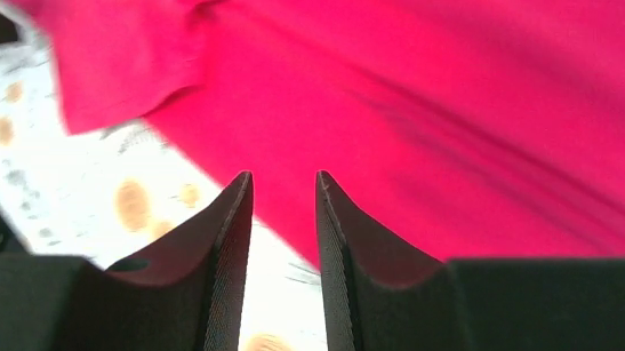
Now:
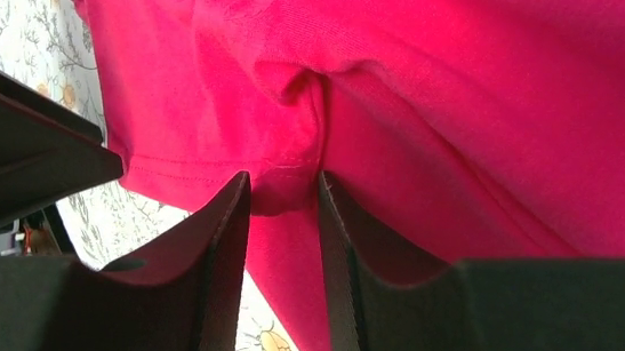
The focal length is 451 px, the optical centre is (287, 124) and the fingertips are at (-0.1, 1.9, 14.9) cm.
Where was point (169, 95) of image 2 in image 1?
[112, 57]
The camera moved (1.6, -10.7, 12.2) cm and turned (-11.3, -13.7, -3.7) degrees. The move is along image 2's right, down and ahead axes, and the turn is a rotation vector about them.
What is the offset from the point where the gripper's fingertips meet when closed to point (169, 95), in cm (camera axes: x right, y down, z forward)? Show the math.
Match in image 1: (112, 57)
Lens distortion: small
Without the rotation = (112, 57) rotated by (11.3, 13.7, 3.7) degrees = (230, -39)
Shift in y = -39 - 95 = -134 px
Pixels from centre = -39 - 124 = -163 px
Depth = (focal length × move down - pixels from centre × move ahead) / shift = (451 × (-10.7) - (-163) × 12.2) / (-134) = (-4825.7 - (-1988.6)) / (-134) = -2837.1 / (-134) = 21.2 cm
Right of the camera = (x - centre x) × depth / focal length = (169 - 287) × 21.2 / 451 = -5.5 cm
Down from the camera = (y - centre y) × depth / focal length = (95 - 124) × 21.2 / 451 = -1.4 cm
Offset = (right, down, depth) - fingertips = (-5.5, -1.4, 21.2) - (-0.1, 1.9, 14.9) = (-5.4, -3.3, 6.3) cm
Between the fingers? no
